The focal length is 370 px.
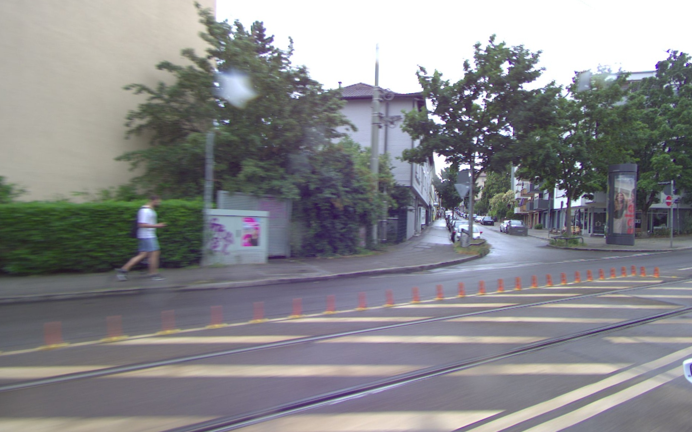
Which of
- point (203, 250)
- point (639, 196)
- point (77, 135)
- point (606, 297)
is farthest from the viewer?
point (639, 196)

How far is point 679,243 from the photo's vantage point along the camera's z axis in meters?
20.7

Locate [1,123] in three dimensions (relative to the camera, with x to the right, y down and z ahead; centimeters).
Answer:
(-935, -242, 996)

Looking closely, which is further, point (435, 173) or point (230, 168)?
point (435, 173)

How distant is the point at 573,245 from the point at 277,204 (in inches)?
751

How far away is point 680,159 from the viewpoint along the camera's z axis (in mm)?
26661

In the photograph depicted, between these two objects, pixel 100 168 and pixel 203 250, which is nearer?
pixel 203 250

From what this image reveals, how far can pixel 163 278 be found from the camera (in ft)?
26.9

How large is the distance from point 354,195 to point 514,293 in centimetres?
749

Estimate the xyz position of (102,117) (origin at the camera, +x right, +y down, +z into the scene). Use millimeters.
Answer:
(-8167, -3176, 12263)

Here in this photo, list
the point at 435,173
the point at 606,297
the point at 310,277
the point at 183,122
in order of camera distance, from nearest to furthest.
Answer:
the point at 606,297 → the point at 310,277 → the point at 183,122 → the point at 435,173

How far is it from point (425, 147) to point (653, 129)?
19.6 meters

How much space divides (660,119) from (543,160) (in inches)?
484

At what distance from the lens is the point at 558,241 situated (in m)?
24.2

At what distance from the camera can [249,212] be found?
1100cm

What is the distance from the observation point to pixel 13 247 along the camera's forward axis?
27.0ft

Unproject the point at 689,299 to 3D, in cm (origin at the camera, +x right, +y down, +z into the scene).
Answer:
(668, 157, 707)

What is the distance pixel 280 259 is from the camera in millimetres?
11847

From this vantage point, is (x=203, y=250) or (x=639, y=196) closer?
(x=203, y=250)

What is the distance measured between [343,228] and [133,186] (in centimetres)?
712

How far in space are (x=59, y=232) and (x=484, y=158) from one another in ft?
59.5

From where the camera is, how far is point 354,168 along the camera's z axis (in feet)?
43.8

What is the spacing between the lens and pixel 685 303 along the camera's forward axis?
6817mm
